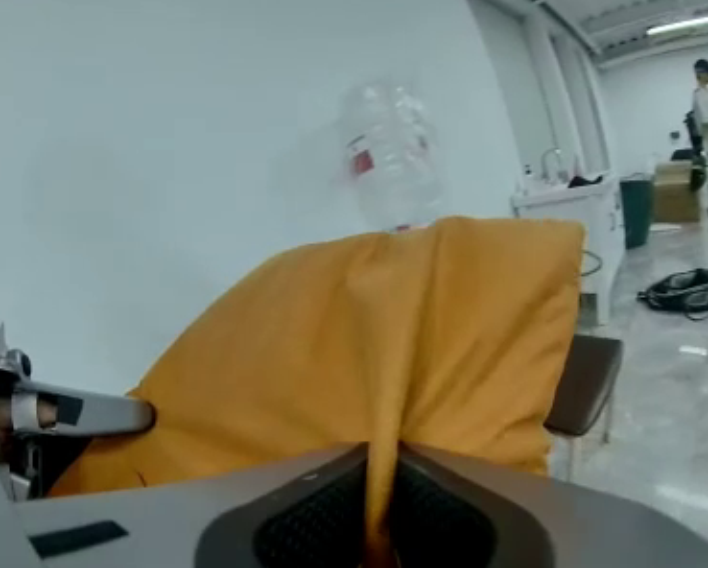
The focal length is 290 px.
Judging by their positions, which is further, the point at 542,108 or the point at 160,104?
the point at 542,108

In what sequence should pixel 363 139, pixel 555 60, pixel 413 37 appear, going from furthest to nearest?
1. pixel 555 60
2. pixel 413 37
3. pixel 363 139

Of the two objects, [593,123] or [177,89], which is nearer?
[177,89]

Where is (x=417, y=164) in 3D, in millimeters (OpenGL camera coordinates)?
(185, 363, -827)

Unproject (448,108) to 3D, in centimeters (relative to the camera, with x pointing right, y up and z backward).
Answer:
(44.4, 87.0, -126.6)

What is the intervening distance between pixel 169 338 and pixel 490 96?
1975 mm

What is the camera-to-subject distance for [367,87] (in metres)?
0.790

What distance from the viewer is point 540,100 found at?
231.9 cm

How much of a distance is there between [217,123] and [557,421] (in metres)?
1.183

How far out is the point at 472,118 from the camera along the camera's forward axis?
1373mm

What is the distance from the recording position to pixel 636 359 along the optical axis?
99.2 centimetres

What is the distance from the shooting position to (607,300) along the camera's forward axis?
1311mm

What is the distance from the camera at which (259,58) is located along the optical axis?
2.659 feet

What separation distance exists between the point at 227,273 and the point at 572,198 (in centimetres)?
166.1

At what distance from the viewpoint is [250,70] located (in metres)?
0.799

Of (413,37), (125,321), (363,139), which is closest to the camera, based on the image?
(125,321)

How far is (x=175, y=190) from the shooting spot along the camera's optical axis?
71.5 centimetres

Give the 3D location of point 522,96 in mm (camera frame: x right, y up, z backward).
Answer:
(1447, 1686, -2080)

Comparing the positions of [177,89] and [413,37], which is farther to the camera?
[413,37]

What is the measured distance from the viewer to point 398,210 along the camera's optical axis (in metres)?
0.872

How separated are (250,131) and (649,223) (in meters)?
3.253

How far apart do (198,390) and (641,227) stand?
3369 millimetres

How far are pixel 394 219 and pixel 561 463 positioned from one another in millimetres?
1033
